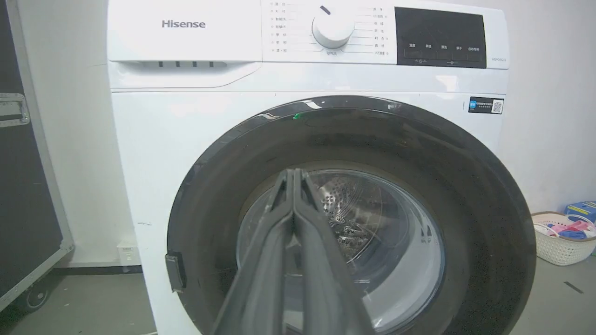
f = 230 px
the spot at (531, 311) vs the spot at (403, 50) closest = The spot at (403, 50).
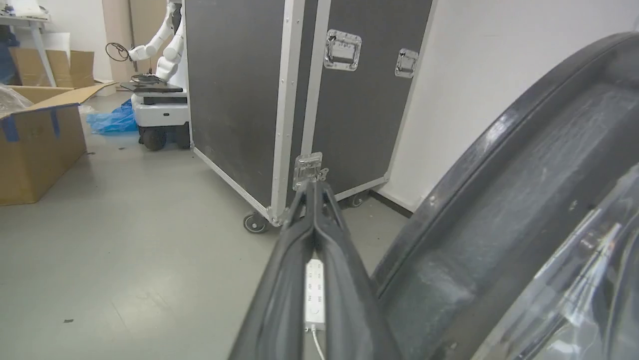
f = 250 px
the spot at (524, 50) vs the spot at (461, 134) closest = The spot at (524, 50).
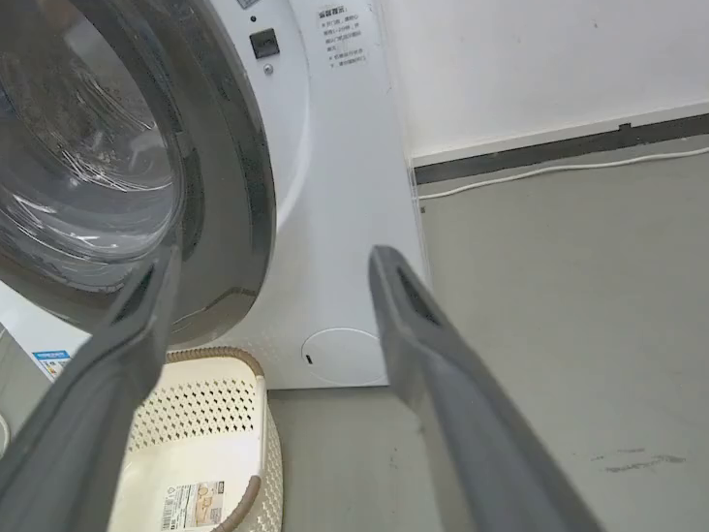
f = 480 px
the spot at (544, 422) vs the spot at (351, 243) closest = The spot at (351, 243).
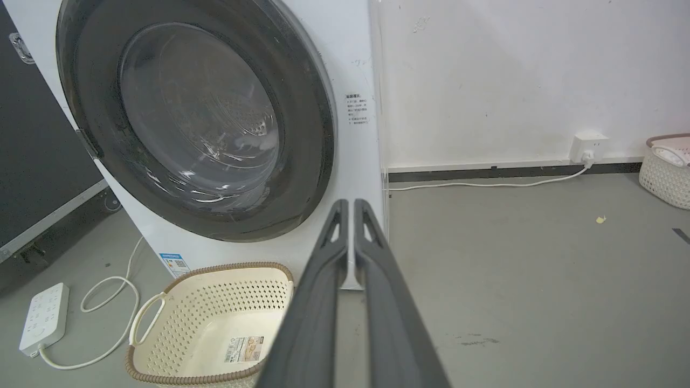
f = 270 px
the spot at (601, 345) vs the spot at (595, 91) closest = The spot at (601, 345).
